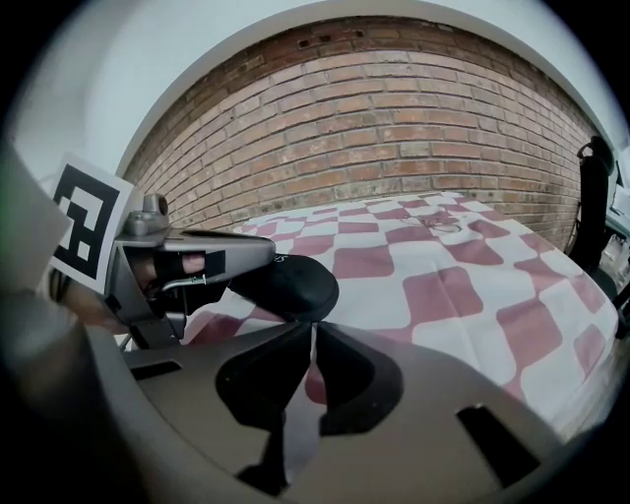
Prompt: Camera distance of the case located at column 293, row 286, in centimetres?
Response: ~13.2 cm

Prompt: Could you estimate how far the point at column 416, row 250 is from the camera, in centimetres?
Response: ~19.3 cm

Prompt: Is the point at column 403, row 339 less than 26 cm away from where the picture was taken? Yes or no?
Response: yes

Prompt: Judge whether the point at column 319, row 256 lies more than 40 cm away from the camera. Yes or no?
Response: no

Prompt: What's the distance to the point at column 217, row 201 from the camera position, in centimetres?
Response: ~61.2 cm

